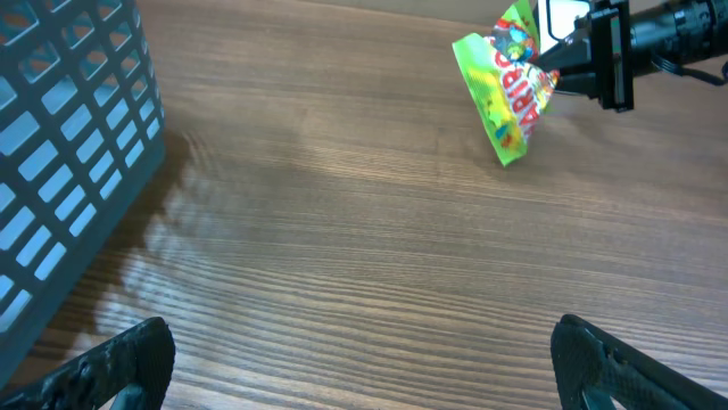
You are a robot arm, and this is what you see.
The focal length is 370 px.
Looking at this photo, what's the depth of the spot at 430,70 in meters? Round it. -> 0.53 meters
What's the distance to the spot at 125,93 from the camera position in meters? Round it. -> 0.29 meters
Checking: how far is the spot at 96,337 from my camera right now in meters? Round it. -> 0.27 meters
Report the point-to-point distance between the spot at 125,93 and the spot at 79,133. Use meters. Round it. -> 0.06 meters
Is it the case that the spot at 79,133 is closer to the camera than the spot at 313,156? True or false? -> true
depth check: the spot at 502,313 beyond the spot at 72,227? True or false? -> true
